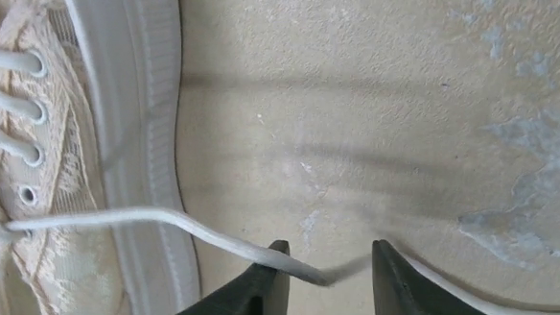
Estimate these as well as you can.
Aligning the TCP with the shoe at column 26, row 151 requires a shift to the left.
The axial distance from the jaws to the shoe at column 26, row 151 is 2.3 cm.
